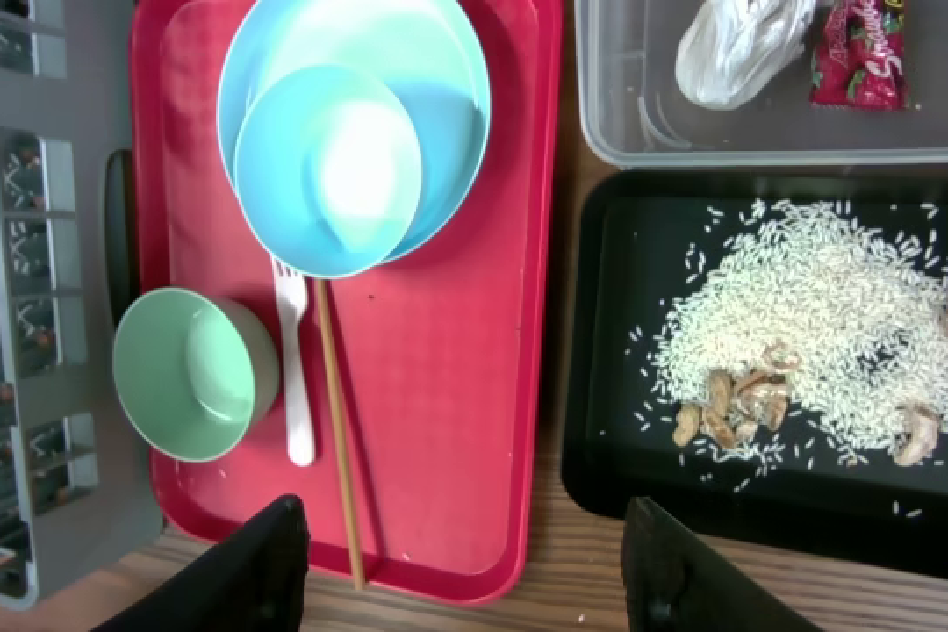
From the hand's current position, the light-green bowl located at column 193, row 343 is to the left.
The forward distance from the fingertips along the gripper's axis to the black tray located at column 817, row 511 is 170 millimeters.
The camera is separated from the light-green bowl located at column 193, row 343 by 421 millimeters.
Aligning the TCP with the black tray located at column 817, row 511 requires a shift to the right.
